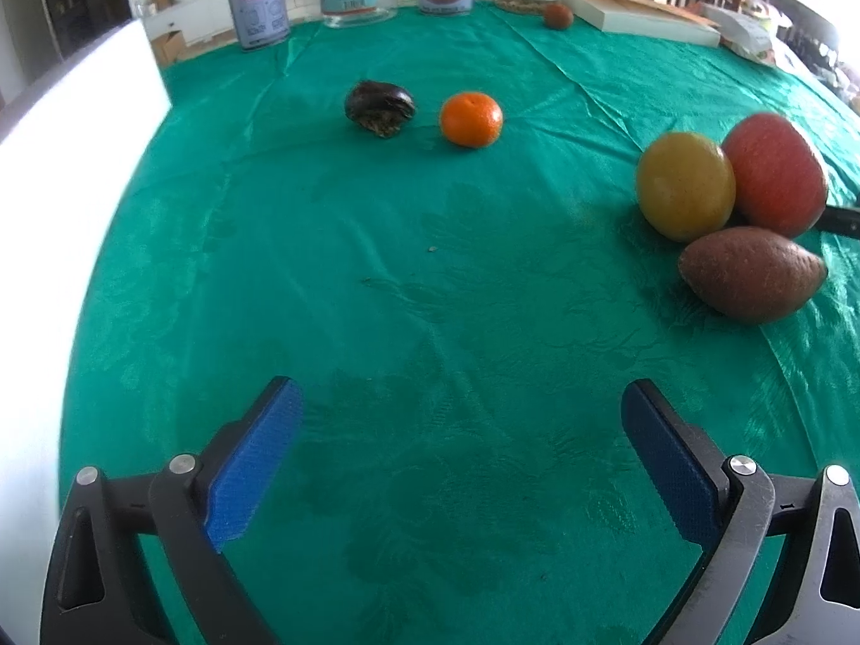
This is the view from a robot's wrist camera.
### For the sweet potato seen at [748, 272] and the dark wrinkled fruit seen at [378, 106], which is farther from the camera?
The dark wrinkled fruit, by depth.

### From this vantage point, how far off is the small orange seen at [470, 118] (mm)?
The camera is 191 millimetres from the small orange seen at [470, 118].

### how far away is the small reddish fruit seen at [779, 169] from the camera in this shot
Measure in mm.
Looks like 131 millimetres.

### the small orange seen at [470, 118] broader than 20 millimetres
yes

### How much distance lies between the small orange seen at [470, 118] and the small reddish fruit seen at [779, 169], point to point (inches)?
Approximately 6.2 inches.

